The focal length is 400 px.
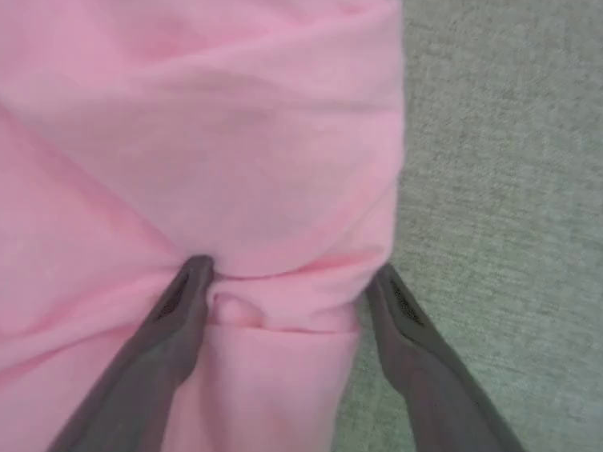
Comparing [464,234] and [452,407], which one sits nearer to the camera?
[452,407]

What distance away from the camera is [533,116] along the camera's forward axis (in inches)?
3.83

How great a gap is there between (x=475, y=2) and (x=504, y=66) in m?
0.017

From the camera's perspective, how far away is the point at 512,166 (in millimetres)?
97

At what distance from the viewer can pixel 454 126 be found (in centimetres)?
9.8

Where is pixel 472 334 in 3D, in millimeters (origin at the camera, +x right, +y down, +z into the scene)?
(41, 26, 97)

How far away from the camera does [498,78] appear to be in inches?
3.86

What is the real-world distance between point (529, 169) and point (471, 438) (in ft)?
0.209

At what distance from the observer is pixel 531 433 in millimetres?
96

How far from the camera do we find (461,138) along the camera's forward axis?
9.8 cm

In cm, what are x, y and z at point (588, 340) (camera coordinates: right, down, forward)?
(6.7, 2.7, 9.5)

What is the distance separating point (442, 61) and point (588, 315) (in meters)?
0.069

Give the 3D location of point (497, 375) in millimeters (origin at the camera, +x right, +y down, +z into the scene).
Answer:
(47, 36, 96)

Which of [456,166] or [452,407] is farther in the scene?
[456,166]

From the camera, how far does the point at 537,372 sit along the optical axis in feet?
0.315

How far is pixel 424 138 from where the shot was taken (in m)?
0.098

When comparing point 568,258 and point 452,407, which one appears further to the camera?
point 568,258

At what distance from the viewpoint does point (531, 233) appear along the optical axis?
9.7 cm

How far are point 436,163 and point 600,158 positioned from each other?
3.7cm

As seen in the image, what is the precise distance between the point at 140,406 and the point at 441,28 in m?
0.106

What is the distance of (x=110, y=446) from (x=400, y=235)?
0.242 feet
